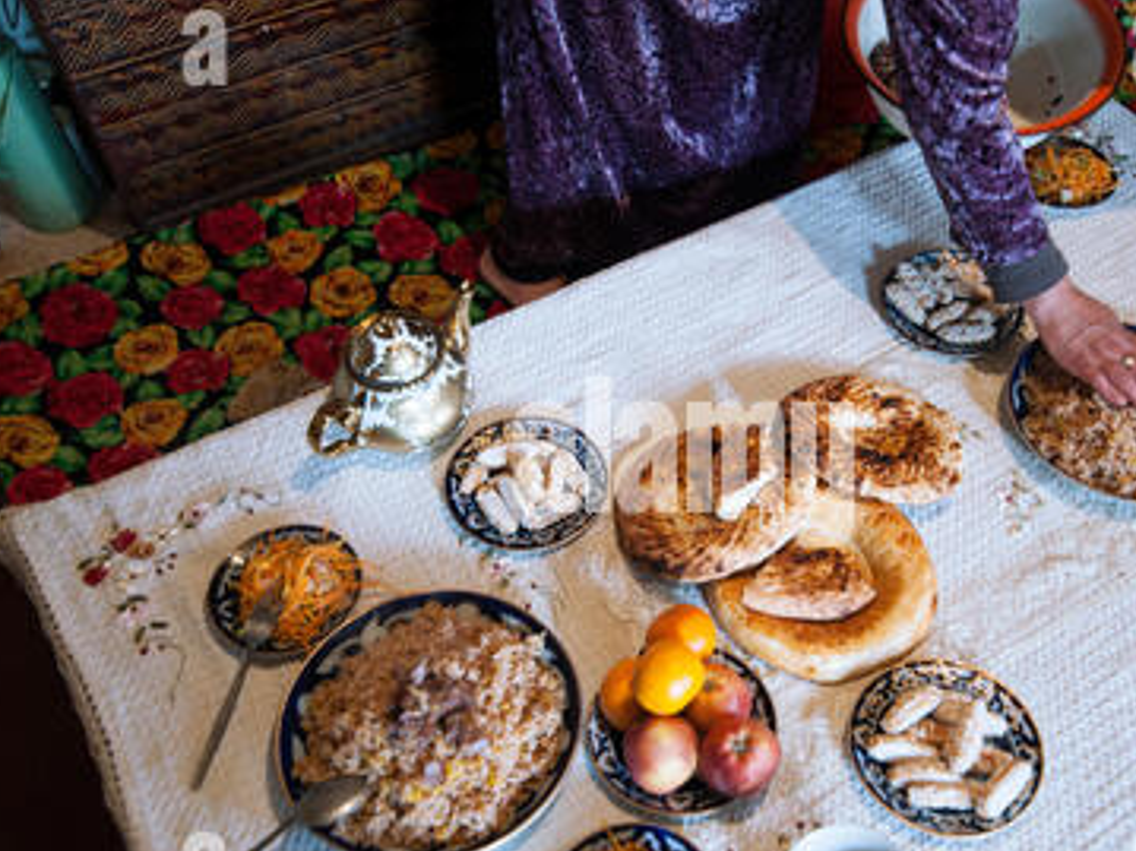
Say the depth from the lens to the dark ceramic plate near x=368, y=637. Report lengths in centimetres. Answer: 128.7 cm.
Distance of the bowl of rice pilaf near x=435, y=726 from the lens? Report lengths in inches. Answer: 47.6 in.
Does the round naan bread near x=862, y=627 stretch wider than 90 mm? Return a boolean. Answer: True
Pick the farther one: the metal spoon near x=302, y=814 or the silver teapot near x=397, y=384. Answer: The silver teapot.
